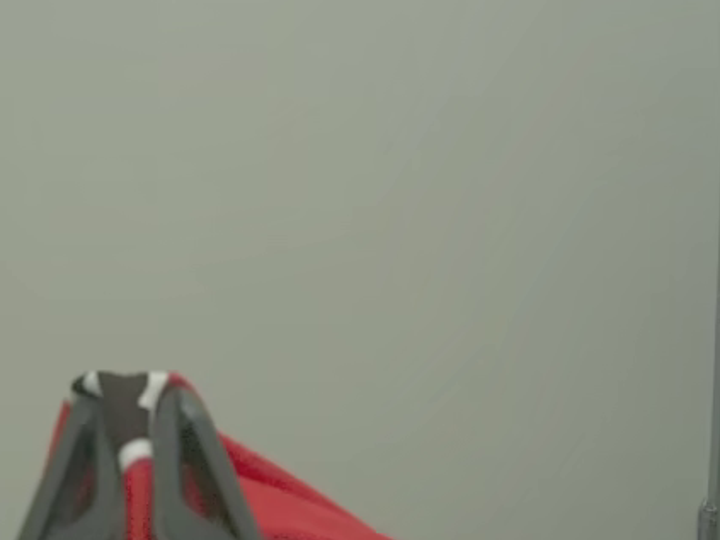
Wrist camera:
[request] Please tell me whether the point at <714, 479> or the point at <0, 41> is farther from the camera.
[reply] the point at <714, 479>
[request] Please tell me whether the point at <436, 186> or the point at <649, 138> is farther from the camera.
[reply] the point at <649, 138>
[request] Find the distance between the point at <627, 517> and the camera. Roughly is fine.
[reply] approx. 42 in
